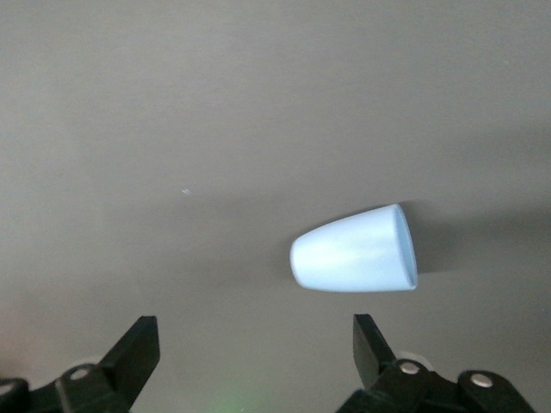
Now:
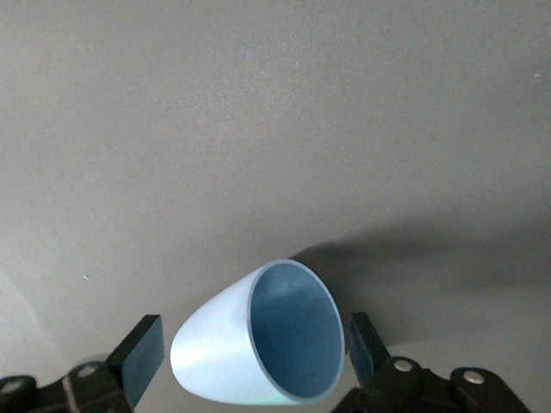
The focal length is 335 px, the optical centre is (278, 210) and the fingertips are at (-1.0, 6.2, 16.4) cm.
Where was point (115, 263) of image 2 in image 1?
[225, 186]
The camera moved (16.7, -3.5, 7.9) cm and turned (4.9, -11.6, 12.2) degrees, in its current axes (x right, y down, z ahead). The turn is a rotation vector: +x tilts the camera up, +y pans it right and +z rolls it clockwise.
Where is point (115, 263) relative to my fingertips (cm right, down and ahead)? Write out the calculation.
Same point in image 1: (225, 186)
Lens distortion: small
With the camera's turn undone = (225, 186) rotated by (-4.9, 11.6, -12.2) degrees = (292, 219)
Disparity in x = 292 − 115 = 177 px
Pixels from centre = 292 − 278 = 14 px
Depth = (focal length × move right − pixels from centre × move ahead) / disparity = (335 × 16.7 − 14 × 7.9) / 177 = (5594.5 − 110.6) / 177 = 5483.9 / 177 = 31.0 cm
Right of the camera ≈ -15.2 cm
Down from the camera ≈ 5.0 cm
Offset = (right, down, depth) − fingertips = (-15.2, 5.0, 31.0) − (-1.0, 6.2, 16.4) = (-14.2, -1.2, 14.6) cm
Between the fingers? no
